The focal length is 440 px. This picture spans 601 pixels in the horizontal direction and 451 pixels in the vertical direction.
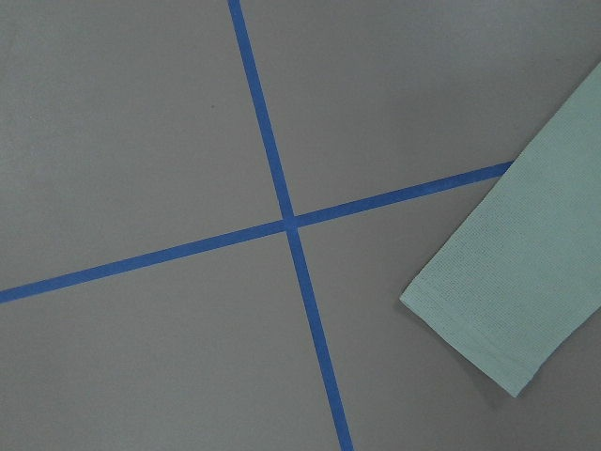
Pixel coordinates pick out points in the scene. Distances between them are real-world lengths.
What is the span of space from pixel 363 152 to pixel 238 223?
0.392ft

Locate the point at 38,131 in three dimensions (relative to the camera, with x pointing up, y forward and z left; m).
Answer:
(0.082, 0.368, 0.222)

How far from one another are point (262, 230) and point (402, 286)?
124 mm

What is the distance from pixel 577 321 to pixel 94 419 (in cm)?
40.1

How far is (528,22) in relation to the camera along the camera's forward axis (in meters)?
0.371

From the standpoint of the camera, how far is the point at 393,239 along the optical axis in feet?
1.182

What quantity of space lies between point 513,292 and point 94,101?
383 mm

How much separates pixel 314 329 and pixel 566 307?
206 millimetres

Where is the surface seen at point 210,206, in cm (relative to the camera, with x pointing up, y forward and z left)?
(1.8, 36.3, 7.5)

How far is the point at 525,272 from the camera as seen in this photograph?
0.357m

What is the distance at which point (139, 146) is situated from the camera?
367 millimetres

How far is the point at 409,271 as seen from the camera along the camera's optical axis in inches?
14.13

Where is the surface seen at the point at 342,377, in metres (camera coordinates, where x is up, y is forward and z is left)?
(-0.121, 0.354, -0.033)

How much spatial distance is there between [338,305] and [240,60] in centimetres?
22.2

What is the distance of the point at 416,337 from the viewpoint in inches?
14.01

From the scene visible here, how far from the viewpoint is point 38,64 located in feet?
1.221

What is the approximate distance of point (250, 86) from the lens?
369 mm

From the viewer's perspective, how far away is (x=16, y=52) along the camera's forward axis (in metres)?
0.373
